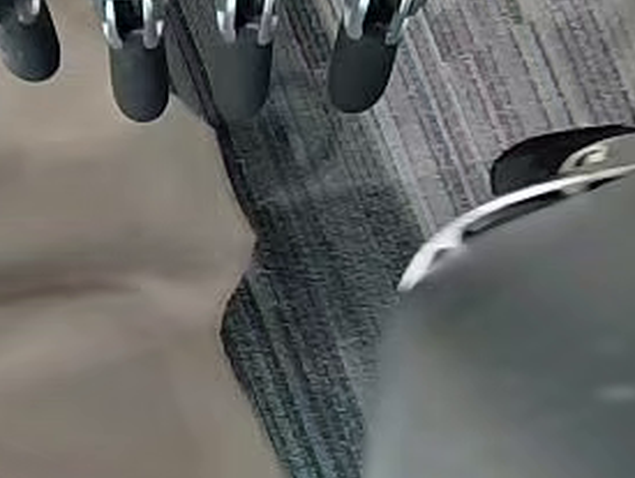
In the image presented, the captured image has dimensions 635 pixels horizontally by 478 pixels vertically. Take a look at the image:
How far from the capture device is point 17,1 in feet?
0.209

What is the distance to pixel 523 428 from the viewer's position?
117mm

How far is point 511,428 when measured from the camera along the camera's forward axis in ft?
0.386

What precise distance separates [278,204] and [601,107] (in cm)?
26.6

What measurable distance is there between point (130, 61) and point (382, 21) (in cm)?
5.8

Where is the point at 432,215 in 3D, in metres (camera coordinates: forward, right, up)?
(0.618, 0.094, 0.019)

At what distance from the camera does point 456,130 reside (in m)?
0.609

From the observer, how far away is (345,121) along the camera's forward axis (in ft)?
2.087

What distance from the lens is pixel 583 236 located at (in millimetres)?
150

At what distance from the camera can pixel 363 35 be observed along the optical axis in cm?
15.4

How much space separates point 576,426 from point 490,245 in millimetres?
56

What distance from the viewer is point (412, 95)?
24.34 inches

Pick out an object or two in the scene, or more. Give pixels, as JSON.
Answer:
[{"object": "tan bed skirt", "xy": [54, 460]}]

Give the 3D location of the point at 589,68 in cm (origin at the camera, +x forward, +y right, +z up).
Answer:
(58.0, 20.0, 12.8)
